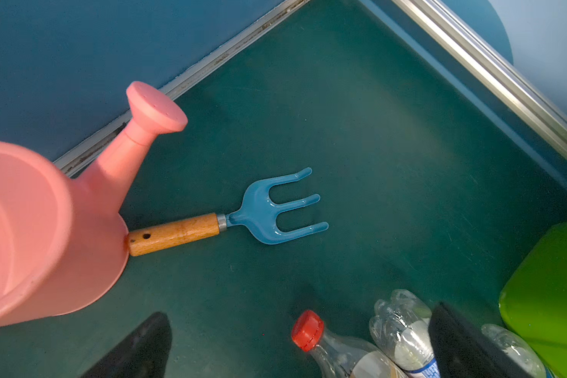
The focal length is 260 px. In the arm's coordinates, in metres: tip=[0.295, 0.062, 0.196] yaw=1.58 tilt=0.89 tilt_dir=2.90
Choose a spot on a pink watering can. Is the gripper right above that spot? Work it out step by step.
Pink watering can: pixel (32, 231)
Spot straight below the gripper: (239, 296)
Offset right in the image: about -0.123 m
Offset up in the image: about 0.036 m
Image right, in the arm's axes = (cos(yaw), sin(yaw)) = (cos(1.58), sin(1.58)) = (-0.009, 1.000)
Image up, in the arm's axes = (-sin(yaw), cos(yaw)) = (-1.000, -0.009)
Move = offset right * image right + offset up * image up = -0.123 * (-0.009, 1.000) + 0.036 * (-1.000, -0.009) = (-0.035, -0.123) m
Goal = tip + move = (0.295, 0.062) + (-0.035, -0.123) = (0.260, -0.061) m
Distance to move = sqrt((-0.035)^2 + (-0.123)^2) = 0.128 m
Lined up (within 0.02 m)? 0.128 >= 0.02, so no
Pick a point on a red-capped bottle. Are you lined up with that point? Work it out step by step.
Red-capped bottle: pixel (348, 357)
Spot straight below the gripper: (239, 296)
Offset right in the image: about 0.094 m
Offset up in the image: about -0.046 m
Image right, in the arm's axes = (cos(yaw), sin(yaw)) = (cos(1.58), sin(1.58)) = (-0.009, 1.000)
Image up, in the arm's axes = (-sin(yaw), cos(yaw)) = (-1.000, -0.009)
Move = offset right * image right + offset up * image up = 0.094 * (-0.009, 1.000) + (-0.046) * (-1.000, -0.009) = (0.045, 0.094) m
Goal = tip + move = (0.295, 0.062) + (0.045, 0.094) = (0.340, 0.156) m
Distance to move = sqrt(0.045^2 + 0.094^2) = 0.104 m
Lined up (within 0.02 m)? 0.104 >= 0.02, so no
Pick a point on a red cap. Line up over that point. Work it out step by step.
Red cap: pixel (307, 331)
Spot straight below the gripper: (239, 296)
Offset right in the image: about 0.057 m
Offset up in the image: about -0.026 m
Image right, in the arm's axes = (cos(yaw), sin(yaw)) = (cos(1.58), sin(1.58)) = (-0.009, 1.000)
Image up, in the arm's axes = (-sin(yaw), cos(yaw)) = (-1.000, -0.009)
Move = offset right * image right + offset up * image up = 0.057 * (-0.009, 1.000) + (-0.026) * (-1.000, -0.009) = (0.025, 0.057) m
Goal = tip + move = (0.295, 0.062) + (0.025, 0.057) = (0.320, 0.119) m
Distance to move = sqrt(0.025^2 + 0.057^2) = 0.062 m
Already lined up (within 0.02 m)? 0.062 >= 0.02, so no
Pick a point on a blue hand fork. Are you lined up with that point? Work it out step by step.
Blue hand fork: pixel (259, 212)
Spot straight below the gripper: (239, 296)
Offset right in the image: about 0.014 m
Offset up in the image: about 0.078 m
Image right, in the arm's axes = (cos(yaw), sin(yaw)) = (cos(1.58), sin(1.58)) = (-0.009, 1.000)
Image up, in the arm's axes = (-sin(yaw), cos(yaw)) = (-1.000, -0.009)
Move = offset right * image right + offset up * image up = 0.014 * (-0.009, 1.000) + 0.078 * (-1.000, -0.009) = (-0.078, 0.013) m
Goal = tip + move = (0.295, 0.062) + (-0.078, 0.013) = (0.217, 0.075) m
Distance to move = sqrt((-0.078)^2 + 0.013^2) = 0.079 m
Lined up (within 0.02 m)? 0.079 >= 0.02, so no
